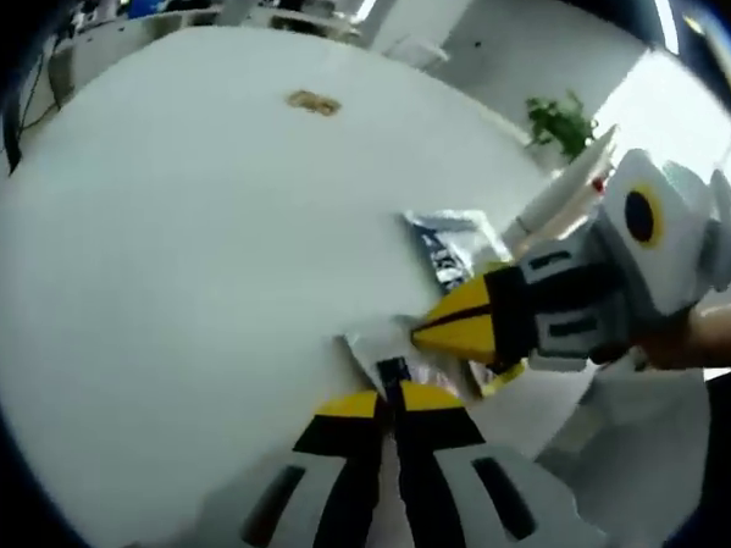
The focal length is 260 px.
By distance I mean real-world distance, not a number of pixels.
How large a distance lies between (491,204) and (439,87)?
2.516 feet

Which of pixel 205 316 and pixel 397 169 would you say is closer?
pixel 205 316

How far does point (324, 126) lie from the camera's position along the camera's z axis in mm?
247

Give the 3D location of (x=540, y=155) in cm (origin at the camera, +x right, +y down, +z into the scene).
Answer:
(65.2, -44.4, 74.0)

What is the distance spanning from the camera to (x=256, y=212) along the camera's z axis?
0.512 ft

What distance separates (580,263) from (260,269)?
179 mm

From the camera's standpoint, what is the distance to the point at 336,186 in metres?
0.199

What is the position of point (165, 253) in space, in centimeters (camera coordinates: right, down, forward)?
(-11.6, -1.1, 11.6)

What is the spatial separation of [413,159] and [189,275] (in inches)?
10.14

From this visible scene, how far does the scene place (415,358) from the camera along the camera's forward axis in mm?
143

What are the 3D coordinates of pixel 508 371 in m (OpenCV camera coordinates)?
(0.104, 0.073, 0.160)

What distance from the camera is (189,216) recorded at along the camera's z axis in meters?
0.134

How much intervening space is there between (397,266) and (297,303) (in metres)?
0.074

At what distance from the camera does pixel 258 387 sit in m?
0.105

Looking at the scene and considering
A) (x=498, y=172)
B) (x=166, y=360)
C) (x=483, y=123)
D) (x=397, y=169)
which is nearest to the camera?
(x=166, y=360)

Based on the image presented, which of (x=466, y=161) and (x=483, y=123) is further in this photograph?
(x=483, y=123)

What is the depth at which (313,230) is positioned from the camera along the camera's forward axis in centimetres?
16.6

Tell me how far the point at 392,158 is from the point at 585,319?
9.37 inches

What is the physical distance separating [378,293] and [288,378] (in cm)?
7.5

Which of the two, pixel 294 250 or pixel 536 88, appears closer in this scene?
pixel 294 250

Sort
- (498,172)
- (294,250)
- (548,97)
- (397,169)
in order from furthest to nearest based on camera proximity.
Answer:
(548,97), (498,172), (397,169), (294,250)

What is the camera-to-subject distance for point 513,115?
81.22 inches

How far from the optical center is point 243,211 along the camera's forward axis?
6.00 inches
